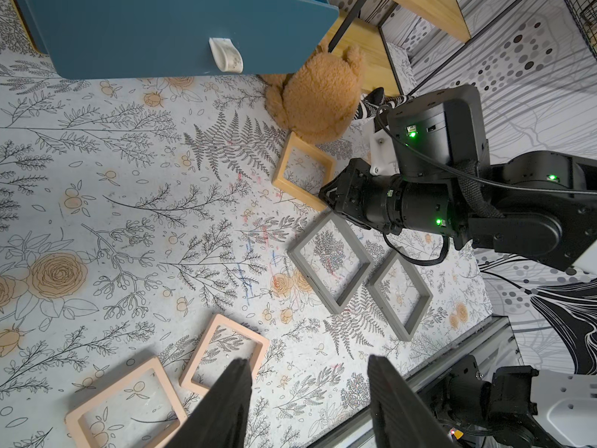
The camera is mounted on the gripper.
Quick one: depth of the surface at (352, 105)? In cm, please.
36.9 centimeters

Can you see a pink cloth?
No

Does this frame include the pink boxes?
Yes

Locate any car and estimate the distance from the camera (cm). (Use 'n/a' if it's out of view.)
n/a

